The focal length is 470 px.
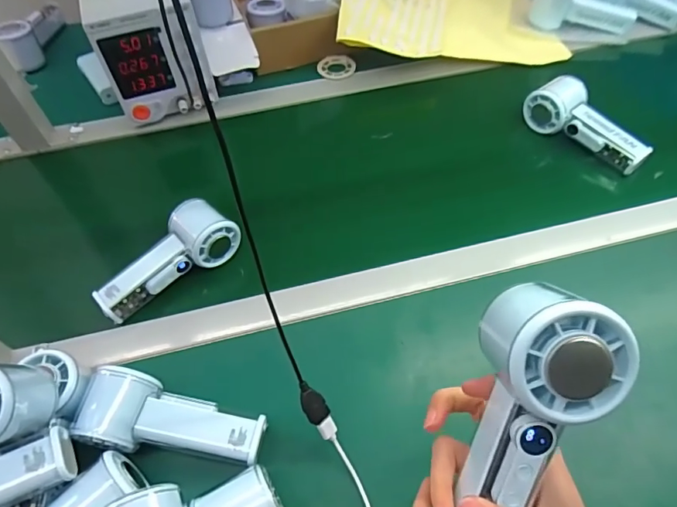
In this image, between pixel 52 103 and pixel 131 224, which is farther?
pixel 52 103

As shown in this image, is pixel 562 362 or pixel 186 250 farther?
pixel 186 250

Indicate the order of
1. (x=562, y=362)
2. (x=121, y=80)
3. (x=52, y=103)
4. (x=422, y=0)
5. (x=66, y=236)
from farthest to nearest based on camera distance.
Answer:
1. (x=66, y=236)
2. (x=52, y=103)
3. (x=422, y=0)
4. (x=121, y=80)
5. (x=562, y=362)

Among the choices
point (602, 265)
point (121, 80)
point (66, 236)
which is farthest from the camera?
point (66, 236)

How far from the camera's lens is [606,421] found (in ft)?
1.314

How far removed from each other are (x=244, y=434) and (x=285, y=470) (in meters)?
0.051

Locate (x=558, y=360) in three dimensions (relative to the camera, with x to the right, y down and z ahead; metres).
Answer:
(0.098, 0.048, 0.210)

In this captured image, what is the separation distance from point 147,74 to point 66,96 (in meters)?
0.374

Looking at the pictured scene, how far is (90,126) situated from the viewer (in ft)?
2.197

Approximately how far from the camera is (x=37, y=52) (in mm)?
773

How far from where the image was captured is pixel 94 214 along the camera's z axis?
740mm

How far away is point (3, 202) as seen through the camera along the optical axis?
2.866ft

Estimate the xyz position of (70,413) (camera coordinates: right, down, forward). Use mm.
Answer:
(-219, 130, 383)

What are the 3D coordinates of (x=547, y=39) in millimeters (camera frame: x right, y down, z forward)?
(327, -335, 739)

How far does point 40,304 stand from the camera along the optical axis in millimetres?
999

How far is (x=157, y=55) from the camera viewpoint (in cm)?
59.1

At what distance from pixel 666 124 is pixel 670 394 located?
34.29 inches

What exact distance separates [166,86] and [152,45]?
5.8 cm

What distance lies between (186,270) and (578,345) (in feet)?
1.299

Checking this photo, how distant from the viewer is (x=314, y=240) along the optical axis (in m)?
0.938

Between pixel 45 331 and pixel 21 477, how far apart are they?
80.2 cm

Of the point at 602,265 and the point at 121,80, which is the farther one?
the point at 121,80

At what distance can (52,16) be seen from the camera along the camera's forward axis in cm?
83.8
